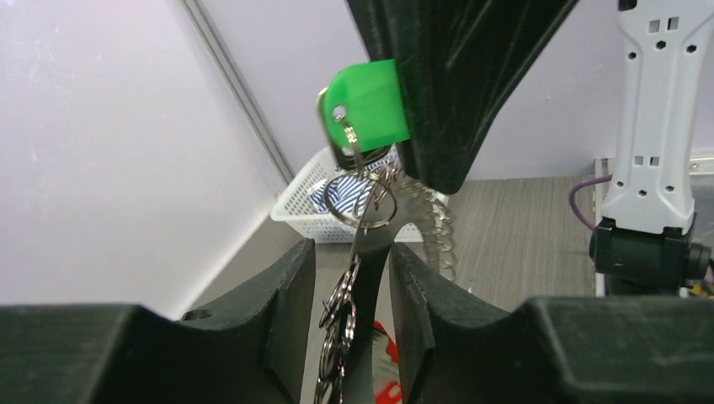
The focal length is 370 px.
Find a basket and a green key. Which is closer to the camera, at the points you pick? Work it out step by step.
Basket: at (321, 227), depth ≈ 67.7 cm
Green key: at (363, 94), depth ≈ 9.5 cm
Comparison: 9.5 < 67.7
Closer to the camera: green key
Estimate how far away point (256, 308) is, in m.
0.08
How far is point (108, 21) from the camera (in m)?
0.65
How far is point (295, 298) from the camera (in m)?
0.10
